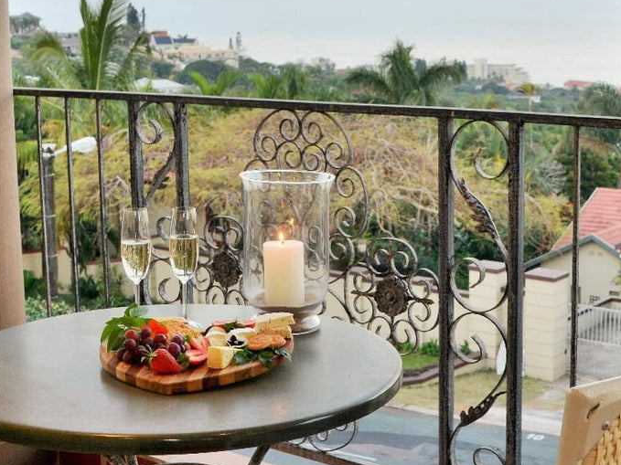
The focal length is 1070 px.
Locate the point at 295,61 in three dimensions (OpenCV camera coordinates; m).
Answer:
(-0.35, -4.05, 25.32)

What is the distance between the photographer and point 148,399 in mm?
1574

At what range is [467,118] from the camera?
228 cm

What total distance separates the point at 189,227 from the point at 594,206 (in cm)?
1665

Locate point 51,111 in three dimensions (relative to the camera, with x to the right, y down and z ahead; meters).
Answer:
(-5.20, -2.42, 21.16)

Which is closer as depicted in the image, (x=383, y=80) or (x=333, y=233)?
(x=333, y=233)

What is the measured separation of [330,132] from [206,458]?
12.1 metres

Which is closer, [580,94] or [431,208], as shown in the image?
[431,208]

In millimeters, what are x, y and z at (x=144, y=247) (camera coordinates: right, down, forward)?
(-289, 25, 1853)

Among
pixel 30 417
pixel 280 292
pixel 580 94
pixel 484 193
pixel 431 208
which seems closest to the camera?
pixel 30 417

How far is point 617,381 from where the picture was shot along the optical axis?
109 cm

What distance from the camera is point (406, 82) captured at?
2551 cm

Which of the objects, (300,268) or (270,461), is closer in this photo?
(300,268)

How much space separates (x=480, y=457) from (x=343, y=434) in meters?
0.40

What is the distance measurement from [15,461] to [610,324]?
1936 centimetres

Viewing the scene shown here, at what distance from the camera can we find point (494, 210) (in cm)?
1857

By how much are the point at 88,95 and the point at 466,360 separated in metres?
1.35

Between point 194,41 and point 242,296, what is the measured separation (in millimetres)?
22879

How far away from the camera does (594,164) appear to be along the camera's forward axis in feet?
78.1

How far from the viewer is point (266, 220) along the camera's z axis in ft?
6.01

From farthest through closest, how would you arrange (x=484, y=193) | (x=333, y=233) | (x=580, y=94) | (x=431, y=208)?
(x=580, y=94) → (x=484, y=193) → (x=431, y=208) → (x=333, y=233)

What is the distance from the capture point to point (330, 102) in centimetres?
245

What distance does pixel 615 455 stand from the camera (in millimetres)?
1119
